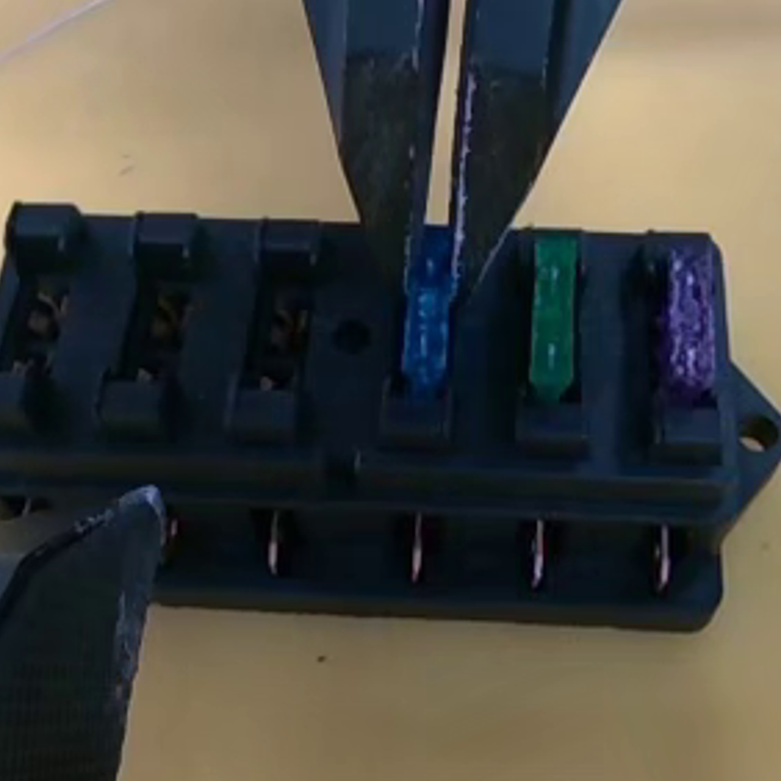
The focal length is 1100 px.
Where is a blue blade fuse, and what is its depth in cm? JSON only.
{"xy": [430, 289], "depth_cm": 12.7}
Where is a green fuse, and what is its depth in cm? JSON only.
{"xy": [558, 247], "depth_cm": 13.3}
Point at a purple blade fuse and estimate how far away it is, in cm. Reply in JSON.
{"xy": [688, 314], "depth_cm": 12.9}
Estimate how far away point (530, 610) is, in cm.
13.6
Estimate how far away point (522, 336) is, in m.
0.131
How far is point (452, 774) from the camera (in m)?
0.131
